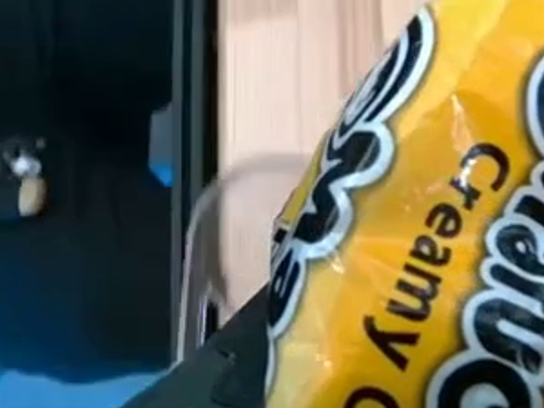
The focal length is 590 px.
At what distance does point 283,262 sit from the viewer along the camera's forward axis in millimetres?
77

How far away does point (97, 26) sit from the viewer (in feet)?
1.853

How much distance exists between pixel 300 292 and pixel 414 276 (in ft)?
0.045

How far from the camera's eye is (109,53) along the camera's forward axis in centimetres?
57.0

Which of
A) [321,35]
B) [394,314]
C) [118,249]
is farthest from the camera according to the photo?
[118,249]

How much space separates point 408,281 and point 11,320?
561 mm

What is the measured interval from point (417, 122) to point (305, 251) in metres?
0.021

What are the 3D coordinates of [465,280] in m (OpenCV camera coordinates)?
(0.022, 0.009, 0.067)

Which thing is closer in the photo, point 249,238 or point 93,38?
point 249,238

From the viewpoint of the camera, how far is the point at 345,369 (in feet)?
0.214

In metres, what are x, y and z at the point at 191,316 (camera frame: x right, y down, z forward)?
(-0.041, 0.058, 0.309)

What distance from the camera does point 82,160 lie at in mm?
566

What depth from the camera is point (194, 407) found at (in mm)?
59

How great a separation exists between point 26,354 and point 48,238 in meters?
0.119

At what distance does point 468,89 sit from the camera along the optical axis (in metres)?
0.072

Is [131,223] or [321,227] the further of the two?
[131,223]

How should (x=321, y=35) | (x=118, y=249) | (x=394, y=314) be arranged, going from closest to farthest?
(x=394, y=314)
(x=321, y=35)
(x=118, y=249)

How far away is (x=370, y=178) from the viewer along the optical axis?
7.2 cm

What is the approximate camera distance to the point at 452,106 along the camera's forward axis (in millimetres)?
72

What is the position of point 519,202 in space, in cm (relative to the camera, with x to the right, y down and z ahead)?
(3.0, 0.0, 7.0)

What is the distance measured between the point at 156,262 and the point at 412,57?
0.475m

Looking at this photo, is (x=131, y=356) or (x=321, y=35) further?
(x=131, y=356)
